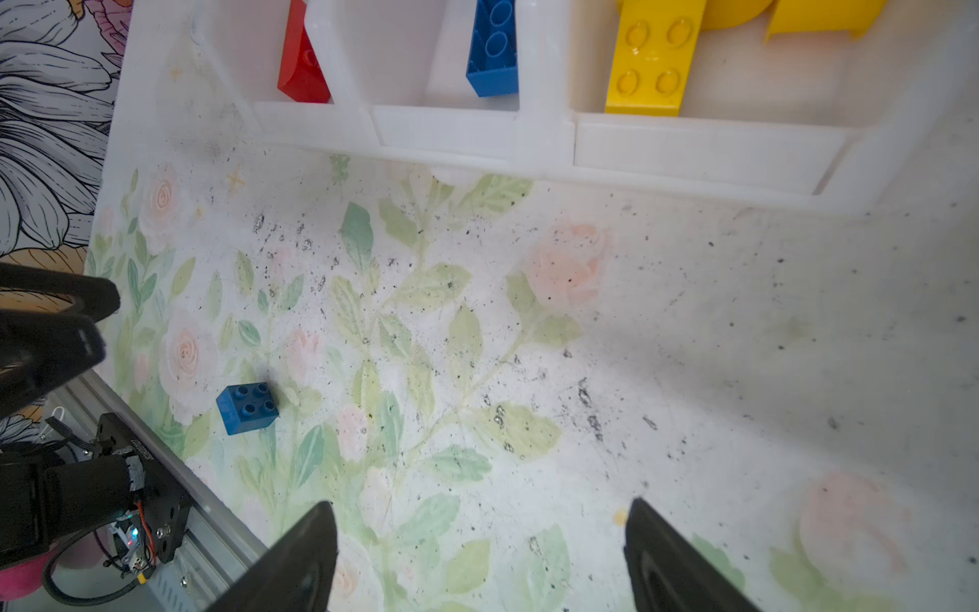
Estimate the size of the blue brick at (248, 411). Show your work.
True size ≈ 3.6 cm
Edges: (240, 385), (254, 429)
Size in pixels = √((254 - 240)² + (429 - 385)²) = 46 px
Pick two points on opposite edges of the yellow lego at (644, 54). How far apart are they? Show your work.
True size ≈ 3.1 cm
Edges: (615, 49), (690, 62)
Size in pixels = √((690 - 615)² + (62 - 49)²) = 76 px
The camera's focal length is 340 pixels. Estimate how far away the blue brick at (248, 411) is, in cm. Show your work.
Distance = focal length × true size / size in pixels = 340 × 3.6 / 46 = 26.6 cm
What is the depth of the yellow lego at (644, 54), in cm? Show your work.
Distance = focal length × true size / size in pixels = 340 × 3.1 / 76 = 13.9 cm
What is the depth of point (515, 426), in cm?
20.2
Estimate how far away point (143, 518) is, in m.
0.357
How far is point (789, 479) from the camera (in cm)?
14.8
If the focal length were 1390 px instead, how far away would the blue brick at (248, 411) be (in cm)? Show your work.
Distance = focal length × true size / size in pixels = 1390 × 3.6 / 46 = 108.8 cm
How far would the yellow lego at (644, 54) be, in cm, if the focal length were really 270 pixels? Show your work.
Distance = focal length × true size / size in pixels = 270 × 3.1 / 76 = 11.0 cm
